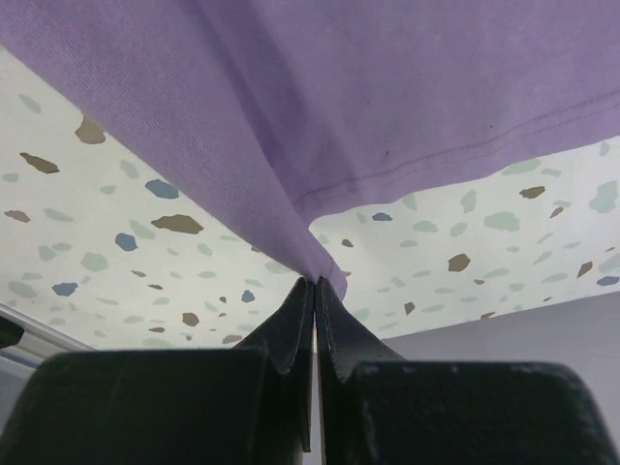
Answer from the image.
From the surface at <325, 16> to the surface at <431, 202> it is 10.8 cm.
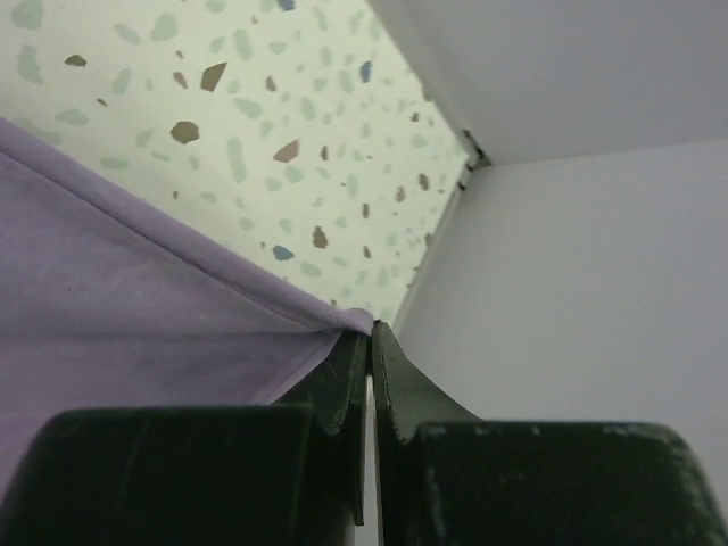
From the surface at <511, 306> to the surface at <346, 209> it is 18.9 cm.
